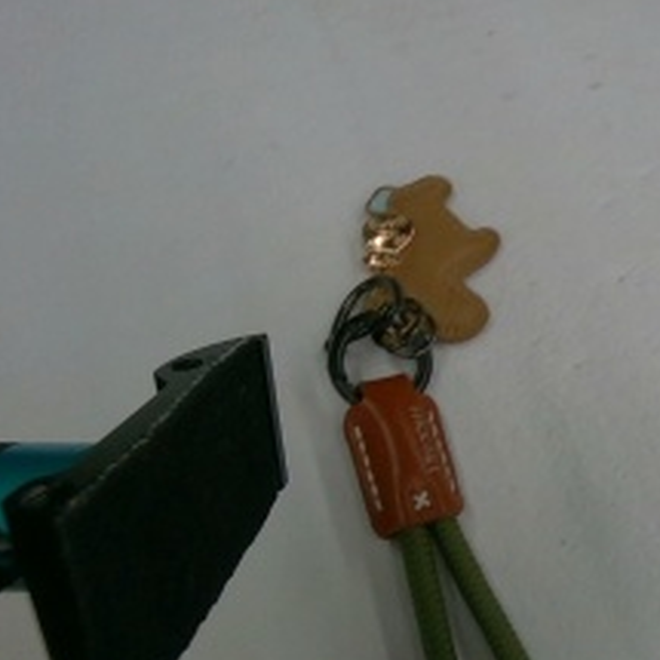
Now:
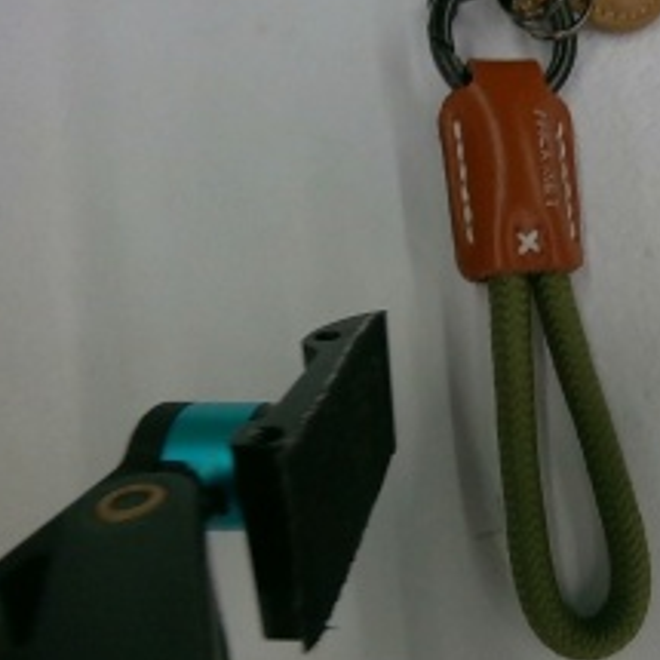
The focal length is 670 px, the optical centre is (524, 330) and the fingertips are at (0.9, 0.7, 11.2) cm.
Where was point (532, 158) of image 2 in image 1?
[414, 440]
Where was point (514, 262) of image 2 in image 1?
[413, 517]
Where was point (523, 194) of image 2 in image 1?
[412, 467]
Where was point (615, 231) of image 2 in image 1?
[485, 479]
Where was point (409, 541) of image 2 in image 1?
out of view
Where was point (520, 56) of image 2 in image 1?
[394, 373]
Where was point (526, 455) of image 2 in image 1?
out of view
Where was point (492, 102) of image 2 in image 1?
[379, 408]
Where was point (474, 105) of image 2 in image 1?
[367, 413]
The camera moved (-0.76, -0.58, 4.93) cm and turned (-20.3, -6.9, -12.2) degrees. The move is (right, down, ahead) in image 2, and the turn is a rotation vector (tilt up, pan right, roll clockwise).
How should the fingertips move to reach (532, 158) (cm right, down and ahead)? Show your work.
Match in image 1: (414, 440)
Lens distortion: small
Corrected for the turn = (414, 440) rotated by (20.3, 6.9, 12.2) degrees = (500, 184)
Shift in x = 500 - 532 = -32 px
Pixels from centre = 500 - 524 = -24 px
Depth = (focal length × move right - pixels from centre × move ahead) / shift = (670 × (-0.76) - (-24) × 4.93) / (-32) = (-509.2 - (-118.32)) / (-32) = -390.88 / (-32) = 12.2 cm
Right of the camera = (x - centre x) × depth / focal length = (532 - 524) × 12.2 / 670 = 0.1 cm
Down from the camera = (y - centre y) × depth / focal length = (158 - 330) × 12.2 / 670 = -3.1 cm
From the fingertips = (right, down, depth) - fingertips = (0.1, -3.1, 12.2) - (0.9, 0.7, 11.2) = (-0.8, -3.8, 1.0) cm
Would closing now pinch that exact spot? no
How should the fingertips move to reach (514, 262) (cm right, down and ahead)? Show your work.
Match in image 1: (413, 517)
Lens distortion: small
Corrected for the turn = (413, 517) rotated by (20.3, 6.9, 12.2) degrees = (486, 258)
Shift in x = 486 - 514 = -28 px
Pixels from centre = 486 - 524 = -38 px
Depth = (focal length × move right - pixels from centre × move ahead) / shift = (670 × (-0.76) - (-38) × 4.93) / (-28) = (-509.2 - (-187.34)) / (-28) = -321.86 / (-28) = 11.5 cm
Right of the camera = (x - centre x) × depth / focal length = (514 - 524) × 11.5 / 670 = -0.2 cm
Down from the camera = (y - centre y) × depth / focal length = (262 - 330) × 11.5 / 670 = -1.2 cm
From the fingertips = (right, down, depth) - fingertips = (-0.2, -1.2, 11.5) - (0.9, 0.7, 11.2) = (-1.1, -1.9, 0.3) cm
Would closing now pinch that exact spot? maybe
